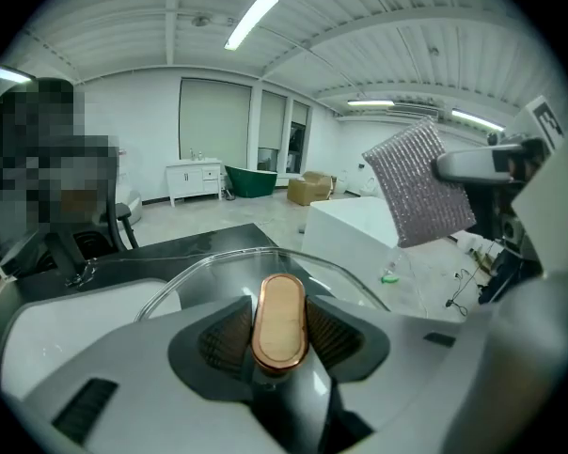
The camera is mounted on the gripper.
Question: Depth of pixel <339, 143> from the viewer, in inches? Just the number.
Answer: 173.4

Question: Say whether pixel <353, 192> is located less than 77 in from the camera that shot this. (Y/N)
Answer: N

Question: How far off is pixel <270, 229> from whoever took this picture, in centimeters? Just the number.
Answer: 185.3

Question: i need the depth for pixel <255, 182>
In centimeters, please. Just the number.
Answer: 282.3

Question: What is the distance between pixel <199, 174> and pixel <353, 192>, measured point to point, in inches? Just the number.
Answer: 178.6

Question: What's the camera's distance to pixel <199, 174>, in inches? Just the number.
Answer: 87.3

